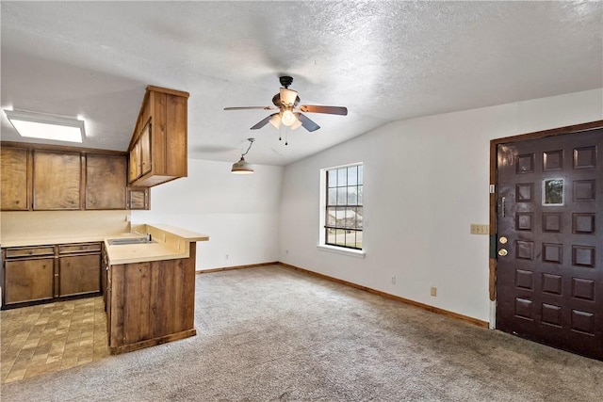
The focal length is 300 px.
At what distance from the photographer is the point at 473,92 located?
3.15 meters

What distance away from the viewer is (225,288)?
5.16m

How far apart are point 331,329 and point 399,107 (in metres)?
2.82

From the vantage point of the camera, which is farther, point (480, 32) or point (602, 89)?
point (602, 89)

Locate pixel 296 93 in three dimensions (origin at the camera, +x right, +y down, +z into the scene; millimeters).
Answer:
(-46, -961, 2693)

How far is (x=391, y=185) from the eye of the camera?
4.64 metres

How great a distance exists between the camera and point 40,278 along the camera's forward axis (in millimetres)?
4332

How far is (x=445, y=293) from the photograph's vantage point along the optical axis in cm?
394

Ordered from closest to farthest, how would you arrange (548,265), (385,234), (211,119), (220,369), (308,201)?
(220,369) → (548,265) → (211,119) → (385,234) → (308,201)

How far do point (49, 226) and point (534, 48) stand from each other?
21.7ft

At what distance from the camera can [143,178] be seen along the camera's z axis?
368 cm

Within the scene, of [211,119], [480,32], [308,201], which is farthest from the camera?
[308,201]

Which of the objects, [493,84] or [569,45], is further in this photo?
[493,84]

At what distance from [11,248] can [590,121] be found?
23.0 feet

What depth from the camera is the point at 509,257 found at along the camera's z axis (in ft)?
11.2

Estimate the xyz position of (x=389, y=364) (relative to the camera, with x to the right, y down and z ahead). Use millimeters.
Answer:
(786, 1463, 2686)

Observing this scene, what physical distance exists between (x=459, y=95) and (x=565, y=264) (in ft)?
6.62

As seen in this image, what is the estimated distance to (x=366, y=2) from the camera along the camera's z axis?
1799 mm

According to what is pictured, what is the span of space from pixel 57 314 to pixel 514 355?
17.4 ft

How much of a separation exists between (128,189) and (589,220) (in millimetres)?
6298

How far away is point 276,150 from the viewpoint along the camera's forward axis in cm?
576

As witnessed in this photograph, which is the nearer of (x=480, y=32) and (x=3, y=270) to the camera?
(x=480, y=32)

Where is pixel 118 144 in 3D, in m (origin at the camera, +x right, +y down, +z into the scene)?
(-2.91, -0.90, 4.79)
